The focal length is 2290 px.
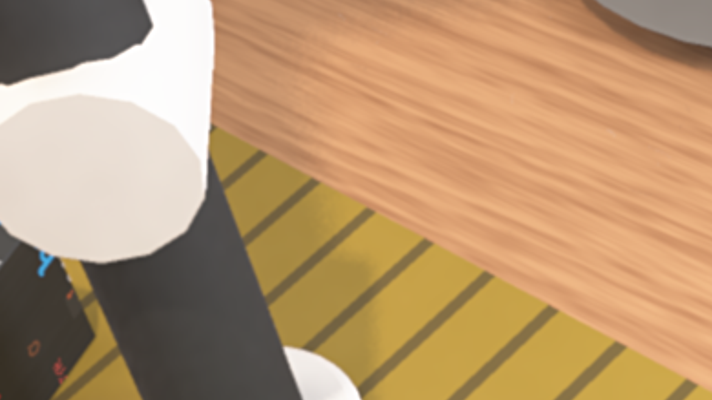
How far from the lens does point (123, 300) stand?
72.2 centimetres

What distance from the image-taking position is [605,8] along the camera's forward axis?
977mm

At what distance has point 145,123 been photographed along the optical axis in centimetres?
65.3

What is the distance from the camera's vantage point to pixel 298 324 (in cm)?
88.2

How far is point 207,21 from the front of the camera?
0.707 meters
